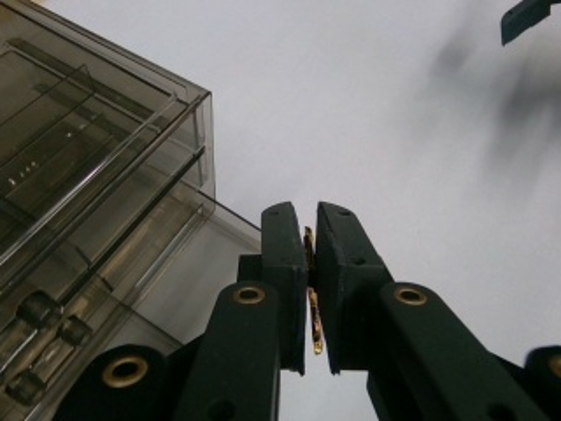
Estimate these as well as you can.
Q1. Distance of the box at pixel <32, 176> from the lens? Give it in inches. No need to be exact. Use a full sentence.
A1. The camera sees the box at pixel <32, 176> at a depth of 10 in.

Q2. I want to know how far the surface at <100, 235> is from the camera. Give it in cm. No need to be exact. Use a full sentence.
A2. Measured from the camera, the surface at <100, 235> is 15 cm away.

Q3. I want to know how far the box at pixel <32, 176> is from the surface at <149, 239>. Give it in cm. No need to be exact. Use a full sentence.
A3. A string stretched from the box at pixel <32, 176> to the surface at <149, 239> would measure 12 cm.

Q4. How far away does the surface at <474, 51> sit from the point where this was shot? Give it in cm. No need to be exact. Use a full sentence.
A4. Along the camera's viewing axis, the surface at <474, 51> is 37 cm out.

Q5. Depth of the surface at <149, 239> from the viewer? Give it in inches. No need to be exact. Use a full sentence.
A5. The distance between the lens and the surface at <149, 239> is 7 in.

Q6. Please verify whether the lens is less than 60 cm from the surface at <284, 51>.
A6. Yes

